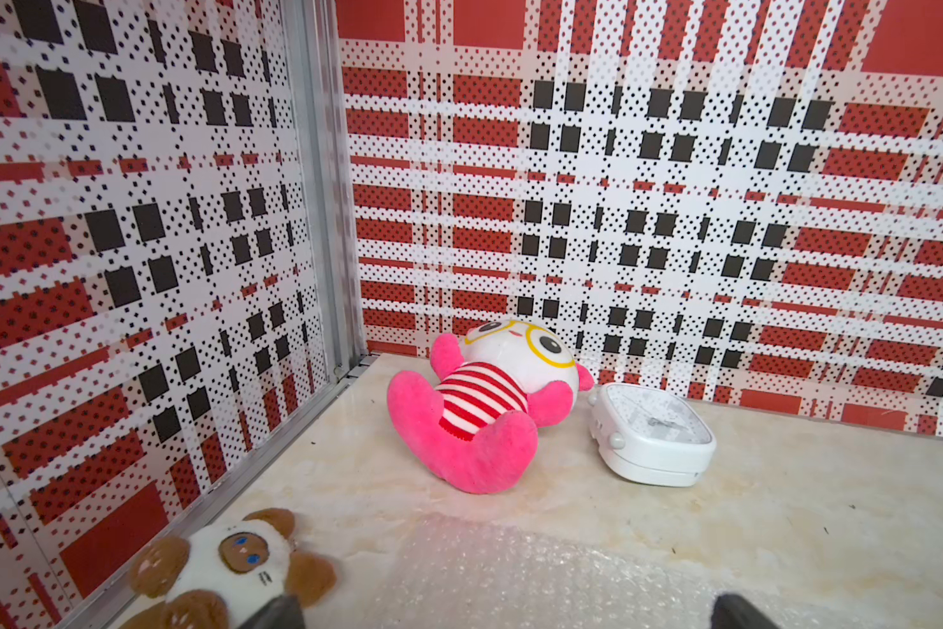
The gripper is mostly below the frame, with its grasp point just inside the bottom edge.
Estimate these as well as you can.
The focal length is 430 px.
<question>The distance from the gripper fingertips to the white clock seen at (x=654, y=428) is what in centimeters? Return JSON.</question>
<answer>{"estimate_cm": 28.0}</answer>
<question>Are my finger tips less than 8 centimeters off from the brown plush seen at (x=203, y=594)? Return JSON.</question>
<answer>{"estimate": false}</answer>
